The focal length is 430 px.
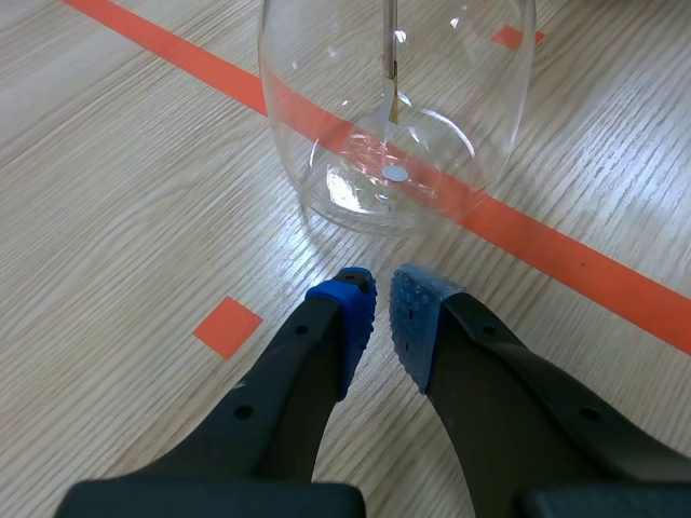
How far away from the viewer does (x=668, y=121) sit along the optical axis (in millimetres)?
187

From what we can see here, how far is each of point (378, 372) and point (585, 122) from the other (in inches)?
5.89

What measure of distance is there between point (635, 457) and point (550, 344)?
0.308 feet

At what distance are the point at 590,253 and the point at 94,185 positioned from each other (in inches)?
9.00

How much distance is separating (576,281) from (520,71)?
0.12 metres

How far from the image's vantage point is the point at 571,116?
196mm

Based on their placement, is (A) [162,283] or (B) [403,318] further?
(A) [162,283]

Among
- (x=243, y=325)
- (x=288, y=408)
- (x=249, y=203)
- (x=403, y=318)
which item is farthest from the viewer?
(x=249, y=203)

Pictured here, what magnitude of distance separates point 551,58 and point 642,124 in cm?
5.9

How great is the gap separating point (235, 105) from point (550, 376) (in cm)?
21.1

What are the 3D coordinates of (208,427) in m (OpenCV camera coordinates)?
(-0.021, 0.024, 0.064)

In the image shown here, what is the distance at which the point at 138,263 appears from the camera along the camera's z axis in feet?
0.60

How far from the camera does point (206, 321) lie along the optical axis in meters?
0.17

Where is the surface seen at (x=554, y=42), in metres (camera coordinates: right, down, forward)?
(0.109, -0.120, 0.223)

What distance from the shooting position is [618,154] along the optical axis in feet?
0.60

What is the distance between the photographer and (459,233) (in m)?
0.17

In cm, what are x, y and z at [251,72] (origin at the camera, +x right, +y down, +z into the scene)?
(-5.6, -11.2, 24.2)

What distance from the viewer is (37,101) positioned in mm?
253

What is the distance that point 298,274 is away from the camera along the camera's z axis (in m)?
0.17

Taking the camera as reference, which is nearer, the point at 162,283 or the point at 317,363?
the point at 317,363

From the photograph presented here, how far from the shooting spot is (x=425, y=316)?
107mm

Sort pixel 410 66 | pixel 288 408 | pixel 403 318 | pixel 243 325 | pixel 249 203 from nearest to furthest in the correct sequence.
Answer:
1. pixel 288 408
2. pixel 403 318
3. pixel 243 325
4. pixel 249 203
5. pixel 410 66

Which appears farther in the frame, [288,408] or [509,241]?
[509,241]
